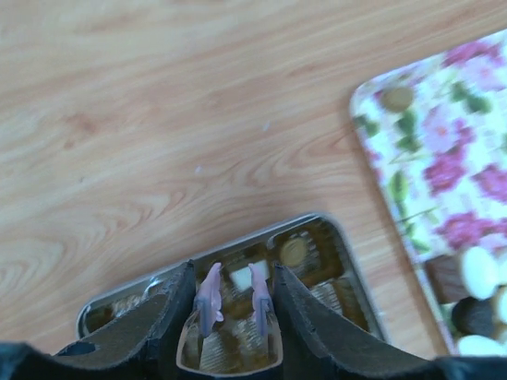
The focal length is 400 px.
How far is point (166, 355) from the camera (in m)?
0.081
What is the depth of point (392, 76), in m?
0.314
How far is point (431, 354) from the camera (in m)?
0.313
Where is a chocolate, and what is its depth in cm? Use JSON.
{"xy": [441, 267], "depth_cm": 30.4}
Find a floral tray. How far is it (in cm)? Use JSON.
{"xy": [496, 159], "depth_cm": 32.4}
